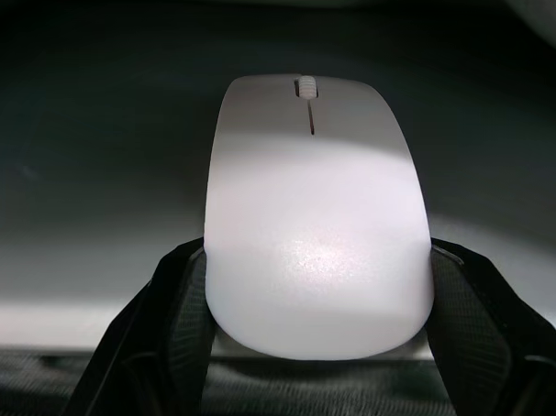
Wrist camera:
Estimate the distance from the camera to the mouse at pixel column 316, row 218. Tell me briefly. Maybe 84 millimetres.
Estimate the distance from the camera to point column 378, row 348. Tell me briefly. Maybe 78 millimetres.
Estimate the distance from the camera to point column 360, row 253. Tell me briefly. Maybe 80 millimetres.
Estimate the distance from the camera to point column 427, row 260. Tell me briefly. Maybe 83 millimetres.
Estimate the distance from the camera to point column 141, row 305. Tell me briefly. Maybe 66 millimetres.
